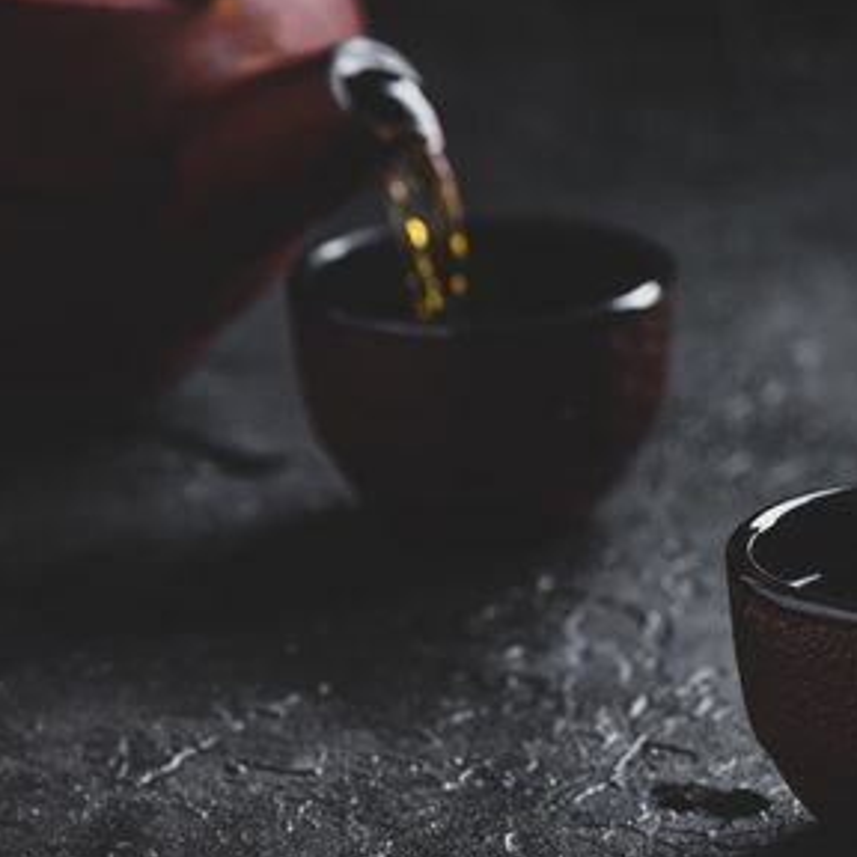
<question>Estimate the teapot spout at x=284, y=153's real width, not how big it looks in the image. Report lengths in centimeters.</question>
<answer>2.9</answer>
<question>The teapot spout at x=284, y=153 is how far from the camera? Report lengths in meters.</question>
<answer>0.779</answer>
